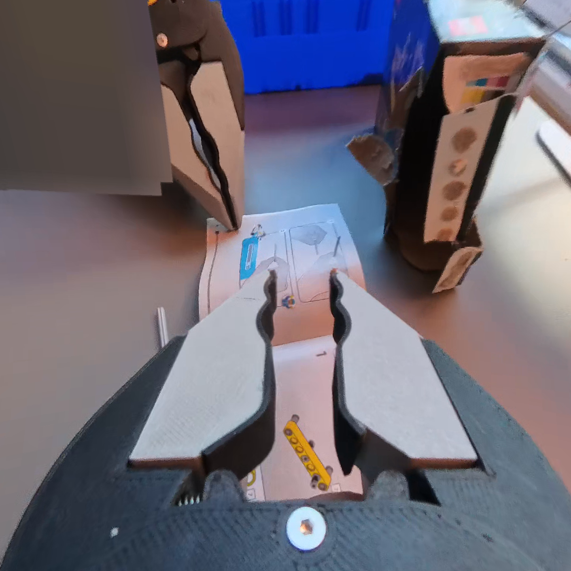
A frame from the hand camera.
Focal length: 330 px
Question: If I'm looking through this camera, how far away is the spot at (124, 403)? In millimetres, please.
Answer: 75 millimetres

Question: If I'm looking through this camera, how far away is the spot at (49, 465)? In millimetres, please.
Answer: 168 millimetres

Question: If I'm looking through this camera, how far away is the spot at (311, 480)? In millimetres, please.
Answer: 156 millimetres

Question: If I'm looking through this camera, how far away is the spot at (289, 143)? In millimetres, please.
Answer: 308 millimetres

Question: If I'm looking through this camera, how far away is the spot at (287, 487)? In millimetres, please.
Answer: 155 millimetres

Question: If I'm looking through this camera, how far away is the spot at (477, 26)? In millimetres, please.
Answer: 146 millimetres

